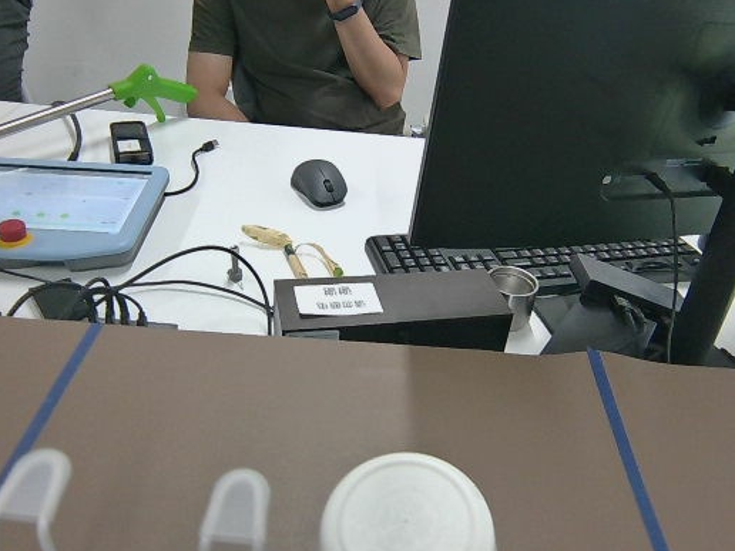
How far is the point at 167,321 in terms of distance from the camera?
27.58 inches

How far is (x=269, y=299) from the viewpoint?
0.744m

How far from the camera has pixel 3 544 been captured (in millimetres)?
370

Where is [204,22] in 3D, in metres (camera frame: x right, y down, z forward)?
(-0.339, -0.528, 1.364)

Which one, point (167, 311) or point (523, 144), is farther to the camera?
point (167, 311)

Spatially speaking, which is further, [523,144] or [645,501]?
[523,144]

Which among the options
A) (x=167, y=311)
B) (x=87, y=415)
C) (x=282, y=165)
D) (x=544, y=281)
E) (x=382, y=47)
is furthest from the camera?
(x=382, y=47)

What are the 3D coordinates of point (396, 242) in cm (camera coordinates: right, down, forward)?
(3.7, -4.2, 83.0)

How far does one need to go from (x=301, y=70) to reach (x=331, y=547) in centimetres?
128.6

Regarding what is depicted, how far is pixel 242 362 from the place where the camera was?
0.504 m

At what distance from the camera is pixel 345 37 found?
4.241ft

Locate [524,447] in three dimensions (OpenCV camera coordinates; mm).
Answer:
(109, 119, 457)

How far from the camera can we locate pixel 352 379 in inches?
19.66

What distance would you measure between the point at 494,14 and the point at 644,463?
33.6cm

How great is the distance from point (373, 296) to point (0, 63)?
1.101m

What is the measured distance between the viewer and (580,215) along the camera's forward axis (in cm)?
61.4

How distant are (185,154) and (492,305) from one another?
59.3 cm

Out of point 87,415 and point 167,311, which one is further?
point 167,311

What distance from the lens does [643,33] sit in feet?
1.674

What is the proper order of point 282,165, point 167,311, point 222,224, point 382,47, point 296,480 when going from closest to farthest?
1. point 296,480
2. point 167,311
3. point 222,224
4. point 282,165
5. point 382,47

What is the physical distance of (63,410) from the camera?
45.1 cm

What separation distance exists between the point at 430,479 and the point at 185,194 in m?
0.770

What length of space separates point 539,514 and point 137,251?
1.855 feet
